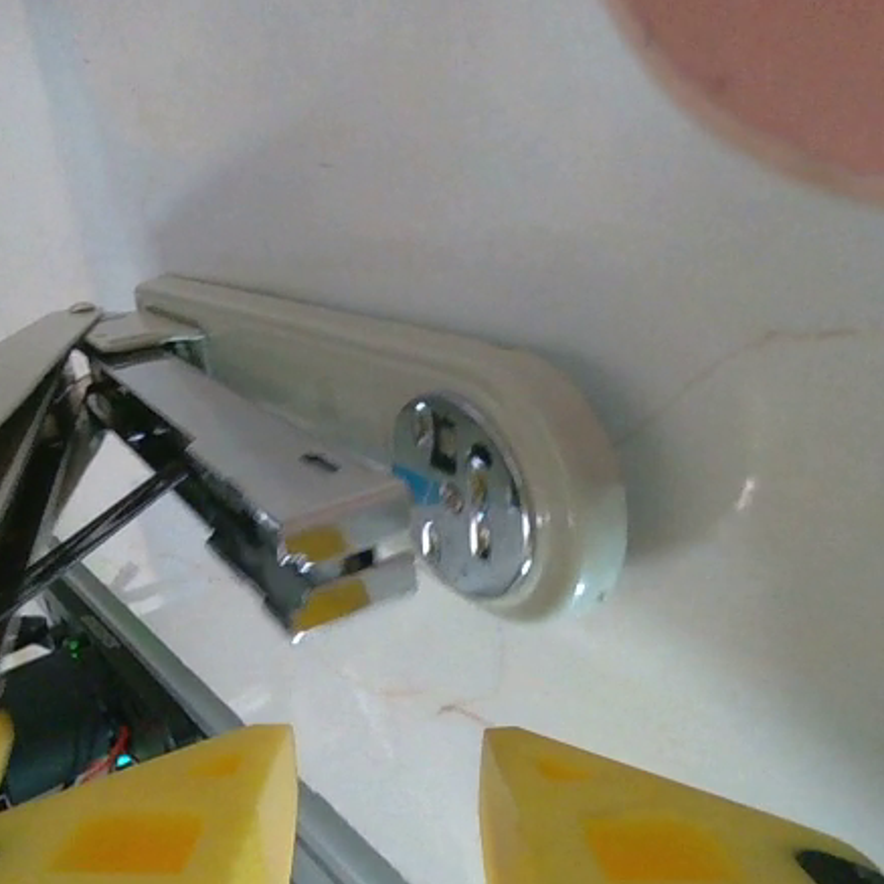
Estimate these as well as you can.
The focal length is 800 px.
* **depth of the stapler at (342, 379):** 12.6 centimeters.
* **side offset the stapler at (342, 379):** 0.8 centimeters left.
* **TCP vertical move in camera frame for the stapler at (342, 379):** Up.
